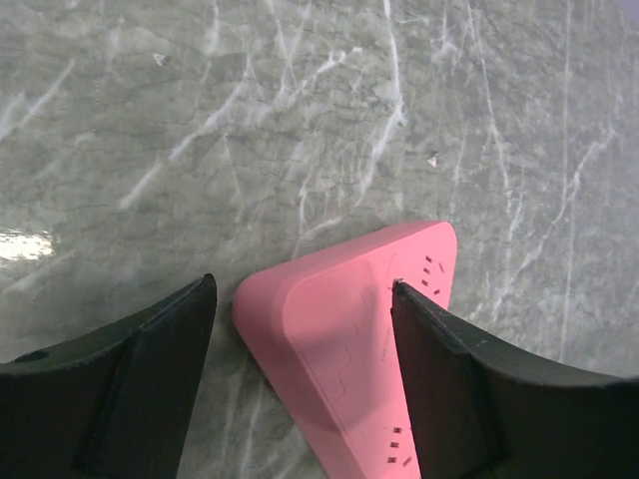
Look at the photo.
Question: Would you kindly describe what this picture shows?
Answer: Two black gripper fingers are positioned around a pink, rounded triangular object with small dark holes, which lies on a grey marble-patterned surface with pale veins.

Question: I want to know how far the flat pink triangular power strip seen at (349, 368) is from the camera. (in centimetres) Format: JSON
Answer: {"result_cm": 15.5}

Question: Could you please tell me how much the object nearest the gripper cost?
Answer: Sorry, the photo can't show its price.

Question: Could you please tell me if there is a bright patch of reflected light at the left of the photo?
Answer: Yes, there is.

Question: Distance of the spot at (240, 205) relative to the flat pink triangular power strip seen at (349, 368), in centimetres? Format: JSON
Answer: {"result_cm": 8.7}

